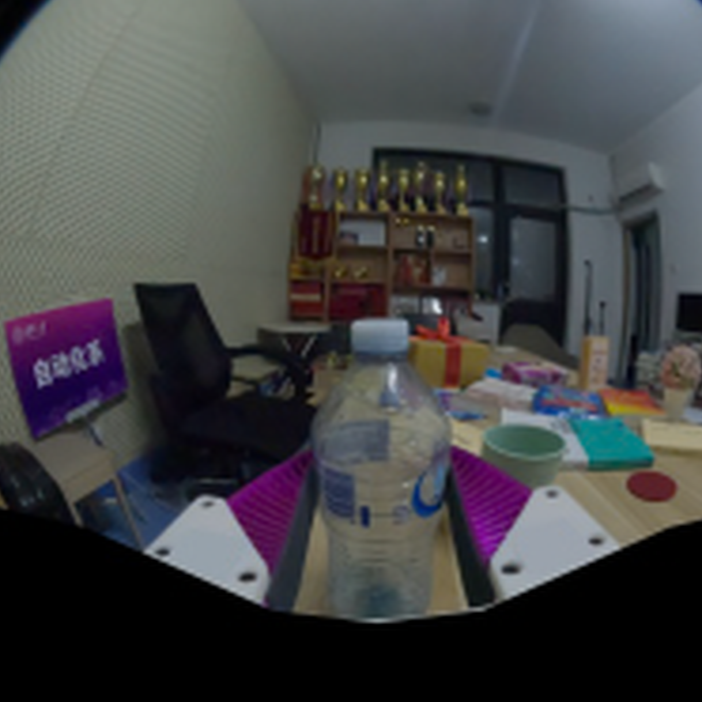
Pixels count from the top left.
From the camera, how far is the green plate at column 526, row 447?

0.28m

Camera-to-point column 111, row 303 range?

1.13m

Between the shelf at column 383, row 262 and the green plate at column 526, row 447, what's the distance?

3.19m

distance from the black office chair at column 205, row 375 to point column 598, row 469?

1.39m

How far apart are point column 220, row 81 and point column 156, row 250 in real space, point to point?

1.19m

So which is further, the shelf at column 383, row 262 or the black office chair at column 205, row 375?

the shelf

